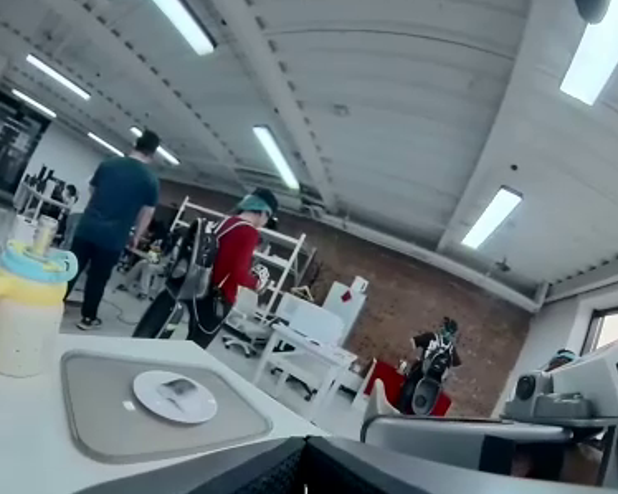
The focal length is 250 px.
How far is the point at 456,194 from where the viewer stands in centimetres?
272.7

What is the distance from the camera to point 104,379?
0.303 metres

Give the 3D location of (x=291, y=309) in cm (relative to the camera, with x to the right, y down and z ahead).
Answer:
(-15.3, 54.6, 214.1)

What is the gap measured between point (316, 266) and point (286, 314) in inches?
82.24

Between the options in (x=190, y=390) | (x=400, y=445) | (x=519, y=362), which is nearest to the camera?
(x=400, y=445)

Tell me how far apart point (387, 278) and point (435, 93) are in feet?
9.112

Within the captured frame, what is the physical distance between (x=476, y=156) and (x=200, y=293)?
2549mm

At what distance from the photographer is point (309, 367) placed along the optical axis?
179.5 centimetres

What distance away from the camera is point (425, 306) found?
3.665 metres

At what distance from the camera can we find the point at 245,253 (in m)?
1.368

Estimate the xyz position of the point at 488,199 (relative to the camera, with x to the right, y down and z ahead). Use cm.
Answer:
(189.2, -59.4, 242.1)

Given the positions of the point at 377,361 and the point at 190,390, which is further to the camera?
the point at 377,361

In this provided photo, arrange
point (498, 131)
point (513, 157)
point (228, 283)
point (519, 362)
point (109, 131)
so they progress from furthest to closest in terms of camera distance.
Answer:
point (109, 131)
point (519, 362)
point (513, 157)
point (498, 131)
point (228, 283)

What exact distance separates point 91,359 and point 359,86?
258.2 centimetres

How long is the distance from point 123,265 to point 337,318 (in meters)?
4.089

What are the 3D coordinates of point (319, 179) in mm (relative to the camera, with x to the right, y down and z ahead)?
(157, -1002, 3755)

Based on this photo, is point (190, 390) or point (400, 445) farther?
point (190, 390)

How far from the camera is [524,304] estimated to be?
308.7 centimetres

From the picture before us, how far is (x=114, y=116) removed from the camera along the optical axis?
13.671 ft

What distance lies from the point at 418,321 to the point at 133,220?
386.0 centimetres

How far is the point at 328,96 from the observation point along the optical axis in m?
2.437

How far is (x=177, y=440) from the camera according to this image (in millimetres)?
260

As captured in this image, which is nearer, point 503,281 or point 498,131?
point 498,131
